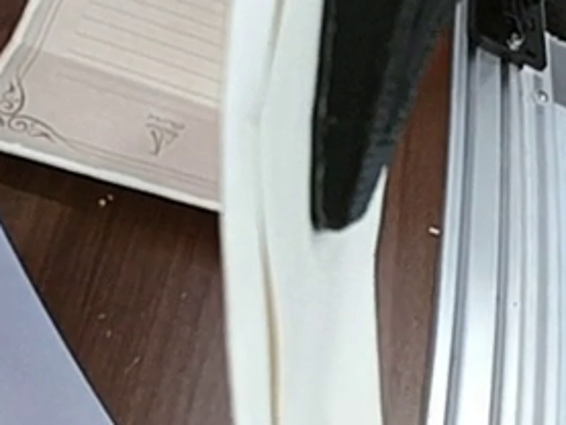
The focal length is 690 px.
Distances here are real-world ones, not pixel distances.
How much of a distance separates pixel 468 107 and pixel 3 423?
0.344m

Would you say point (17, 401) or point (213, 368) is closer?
point (17, 401)

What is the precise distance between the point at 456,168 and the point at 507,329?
106 millimetres

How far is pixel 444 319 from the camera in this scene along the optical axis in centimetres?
37.1

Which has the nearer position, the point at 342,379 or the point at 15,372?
the point at 342,379

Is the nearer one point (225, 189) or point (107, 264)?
point (225, 189)

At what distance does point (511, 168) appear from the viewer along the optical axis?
1.443ft

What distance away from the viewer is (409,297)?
0.370 meters

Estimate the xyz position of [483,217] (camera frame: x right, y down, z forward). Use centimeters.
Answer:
(12.3, 0.4, 41.2)

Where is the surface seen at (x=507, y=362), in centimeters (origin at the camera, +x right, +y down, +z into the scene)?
(12.6, 8.7, 37.2)

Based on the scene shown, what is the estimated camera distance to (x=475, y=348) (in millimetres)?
370

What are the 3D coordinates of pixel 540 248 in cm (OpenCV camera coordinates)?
(16.4, 2.5, 41.8)

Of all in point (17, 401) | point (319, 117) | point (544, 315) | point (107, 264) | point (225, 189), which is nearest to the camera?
point (225, 189)

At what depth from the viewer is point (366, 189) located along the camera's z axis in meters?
0.093

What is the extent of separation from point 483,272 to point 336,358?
12.14 inches

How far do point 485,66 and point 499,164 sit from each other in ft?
0.275

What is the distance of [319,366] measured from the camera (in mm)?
95

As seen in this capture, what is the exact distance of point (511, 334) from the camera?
382 mm

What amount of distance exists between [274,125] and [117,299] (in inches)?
10.19

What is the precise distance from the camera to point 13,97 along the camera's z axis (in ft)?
1.033

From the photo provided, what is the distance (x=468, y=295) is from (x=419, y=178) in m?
0.076

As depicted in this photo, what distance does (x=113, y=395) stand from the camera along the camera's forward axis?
0.957 feet

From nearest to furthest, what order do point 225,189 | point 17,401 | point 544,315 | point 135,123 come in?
point 225,189, point 17,401, point 135,123, point 544,315
